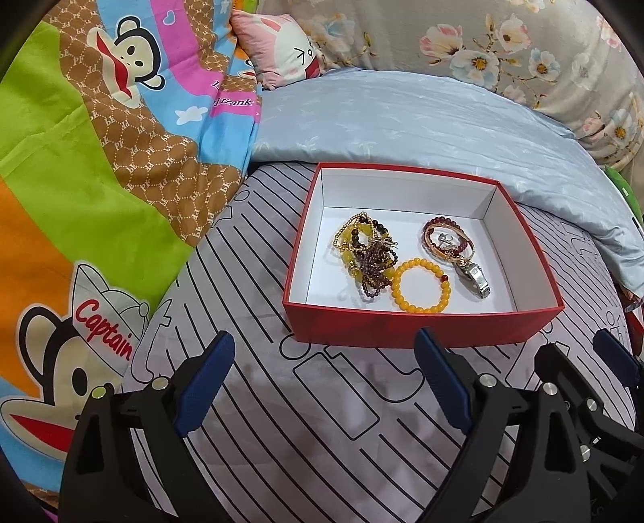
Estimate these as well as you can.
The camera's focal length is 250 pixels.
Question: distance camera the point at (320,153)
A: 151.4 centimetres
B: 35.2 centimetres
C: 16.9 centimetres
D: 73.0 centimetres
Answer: B: 35.2 centimetres

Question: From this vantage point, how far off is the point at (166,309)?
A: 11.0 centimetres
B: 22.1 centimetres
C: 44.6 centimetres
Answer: B: 22.1 centimetres

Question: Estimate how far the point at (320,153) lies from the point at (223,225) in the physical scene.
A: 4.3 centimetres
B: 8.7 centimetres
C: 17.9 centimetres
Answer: C: 17.9 centimetres

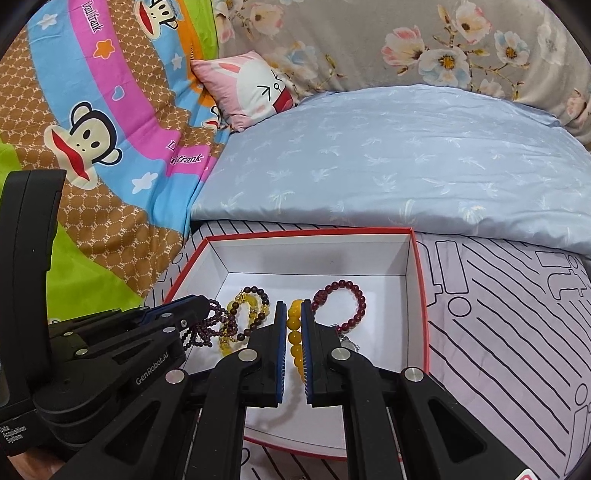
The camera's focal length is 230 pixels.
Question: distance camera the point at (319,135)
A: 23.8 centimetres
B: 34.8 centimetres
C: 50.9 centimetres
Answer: C: 50.9 centimetres

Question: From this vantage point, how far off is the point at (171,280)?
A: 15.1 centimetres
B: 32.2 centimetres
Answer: B: 32.2 centimetres

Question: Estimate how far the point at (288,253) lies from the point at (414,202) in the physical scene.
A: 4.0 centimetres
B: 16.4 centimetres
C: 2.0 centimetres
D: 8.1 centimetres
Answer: B: 16.4 centimetres

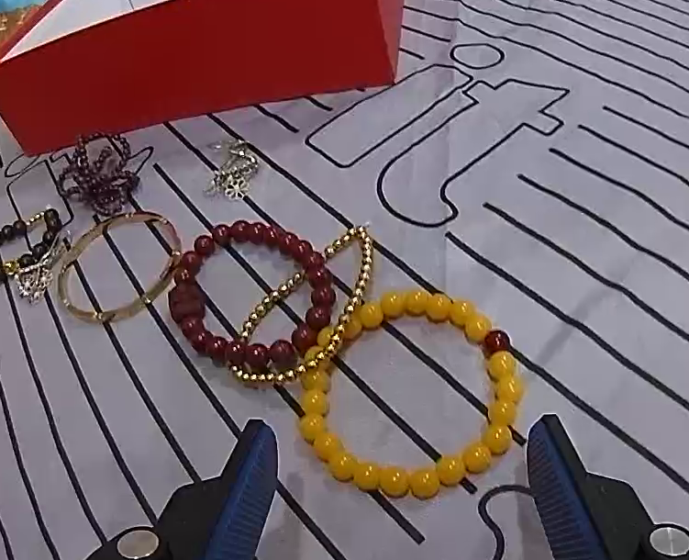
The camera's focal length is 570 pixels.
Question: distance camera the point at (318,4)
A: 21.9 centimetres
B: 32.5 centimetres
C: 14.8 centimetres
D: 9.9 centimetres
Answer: A: 21.9 centimetres

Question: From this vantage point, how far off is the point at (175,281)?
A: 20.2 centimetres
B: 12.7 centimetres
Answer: A: 20.2 centimetres

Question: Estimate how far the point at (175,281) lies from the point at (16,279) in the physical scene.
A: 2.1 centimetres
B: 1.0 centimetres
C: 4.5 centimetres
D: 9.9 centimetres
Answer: D: 9.9 centimetres

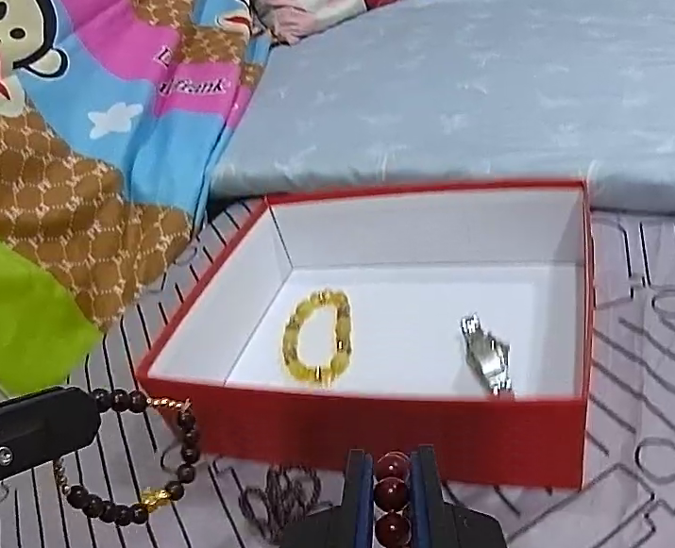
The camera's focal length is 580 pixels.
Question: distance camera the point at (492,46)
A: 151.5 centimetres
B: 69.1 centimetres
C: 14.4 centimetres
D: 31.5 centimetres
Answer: B: 69.1 centimetres

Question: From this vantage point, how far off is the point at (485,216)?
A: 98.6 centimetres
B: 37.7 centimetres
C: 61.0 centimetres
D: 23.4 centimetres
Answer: B: 37.7 centimetres

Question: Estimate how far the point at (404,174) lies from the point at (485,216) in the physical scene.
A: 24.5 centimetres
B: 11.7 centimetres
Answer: B: 11.7 centimetres

